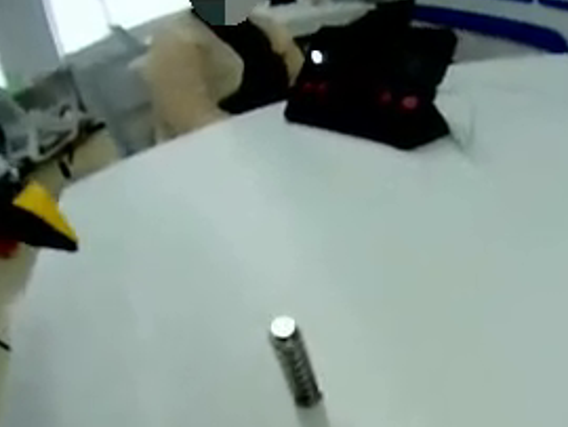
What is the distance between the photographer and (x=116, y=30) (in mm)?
2955

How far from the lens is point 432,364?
227mm

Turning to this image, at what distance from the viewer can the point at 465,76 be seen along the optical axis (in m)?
0.677

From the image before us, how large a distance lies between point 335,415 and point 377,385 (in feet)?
0.096

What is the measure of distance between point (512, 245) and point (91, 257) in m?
0.398

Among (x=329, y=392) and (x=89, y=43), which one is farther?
(x=89, y=43)

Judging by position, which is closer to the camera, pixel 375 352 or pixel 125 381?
pixel 375 352

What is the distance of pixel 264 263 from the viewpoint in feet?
1.136

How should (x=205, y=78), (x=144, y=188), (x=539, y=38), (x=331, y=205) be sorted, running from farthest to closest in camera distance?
1. (x=539, y=38)
2. (x=205, y=78)
3. (x=144, y=188)
4. (x=331, y=205)

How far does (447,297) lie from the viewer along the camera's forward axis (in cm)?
26.8

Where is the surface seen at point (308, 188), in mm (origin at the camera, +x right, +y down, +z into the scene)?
(23, -25, 436)

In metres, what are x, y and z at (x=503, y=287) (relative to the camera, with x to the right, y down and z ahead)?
(0.145, 0.045, 0.264)

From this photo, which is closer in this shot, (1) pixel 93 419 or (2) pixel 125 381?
(1) pixel 93 419

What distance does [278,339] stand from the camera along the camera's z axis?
0.652ft

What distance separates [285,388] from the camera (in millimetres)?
239

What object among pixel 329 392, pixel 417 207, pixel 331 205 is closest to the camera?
pixel 329 392

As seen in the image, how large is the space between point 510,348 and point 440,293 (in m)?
0.063

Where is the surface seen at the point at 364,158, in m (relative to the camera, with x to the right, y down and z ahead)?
(0.084, -0.060, 0.465)

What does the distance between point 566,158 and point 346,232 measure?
0.257m

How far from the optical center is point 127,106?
107.9 cm

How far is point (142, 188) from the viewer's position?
55.1cm

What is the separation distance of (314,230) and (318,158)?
14.0 cm

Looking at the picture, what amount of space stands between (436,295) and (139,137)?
0.989 meters
